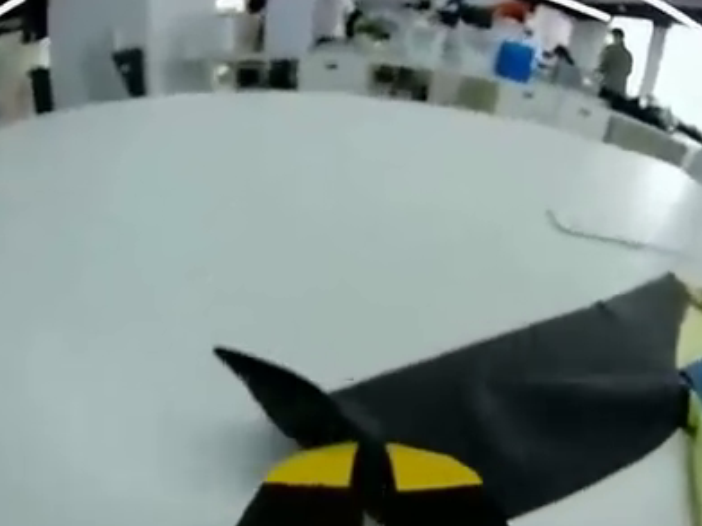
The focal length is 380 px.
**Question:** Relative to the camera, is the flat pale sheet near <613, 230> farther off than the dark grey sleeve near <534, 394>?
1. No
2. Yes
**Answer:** 2

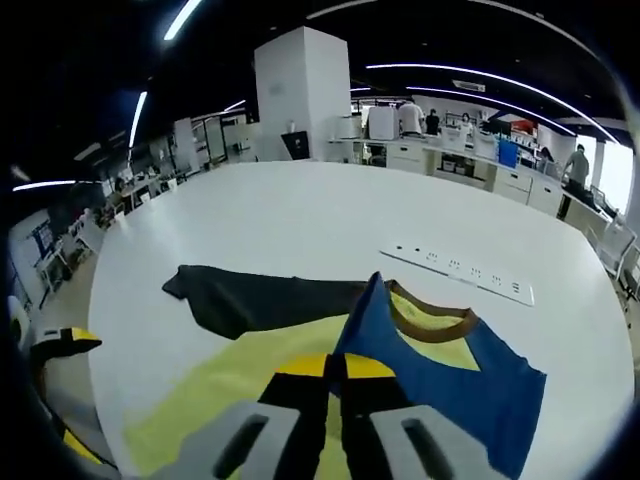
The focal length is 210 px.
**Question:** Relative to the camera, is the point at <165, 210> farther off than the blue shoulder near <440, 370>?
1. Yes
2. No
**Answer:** 1

